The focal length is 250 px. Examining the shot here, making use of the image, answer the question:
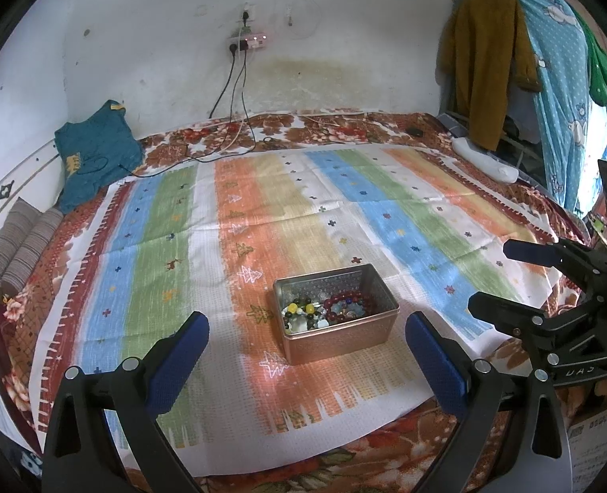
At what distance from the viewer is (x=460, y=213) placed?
58.5 cm

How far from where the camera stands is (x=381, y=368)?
10.63 inches

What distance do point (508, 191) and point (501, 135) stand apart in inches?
16.05

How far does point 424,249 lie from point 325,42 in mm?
1073

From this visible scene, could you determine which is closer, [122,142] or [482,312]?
[482,312]

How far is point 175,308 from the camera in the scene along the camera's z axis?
1.094ft

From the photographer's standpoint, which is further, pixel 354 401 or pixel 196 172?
pixel 196 172

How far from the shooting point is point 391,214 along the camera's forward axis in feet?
1.81

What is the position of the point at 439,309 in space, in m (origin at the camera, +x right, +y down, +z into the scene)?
(0.220, 0.102, 0.342)

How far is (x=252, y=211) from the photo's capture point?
21.71 inches

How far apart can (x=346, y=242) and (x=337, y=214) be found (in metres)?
0.09

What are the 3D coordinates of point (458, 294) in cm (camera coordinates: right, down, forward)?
(27.5, 8.6, 36.6)

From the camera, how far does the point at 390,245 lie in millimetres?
468

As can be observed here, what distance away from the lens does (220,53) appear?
79.6 centimetres

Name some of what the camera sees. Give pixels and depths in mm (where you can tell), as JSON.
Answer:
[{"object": "striped cloth", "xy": [175, 263], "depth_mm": 410}, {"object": "teal garment", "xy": [92, 152]}, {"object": "copper-coloured metal tin", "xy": [342, 339], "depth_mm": 267}, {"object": "dark red bead bracelet", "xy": [348, 301]}]

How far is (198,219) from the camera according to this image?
20.36 inches

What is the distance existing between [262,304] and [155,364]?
11.52 inches

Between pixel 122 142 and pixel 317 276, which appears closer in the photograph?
pixel 317 276
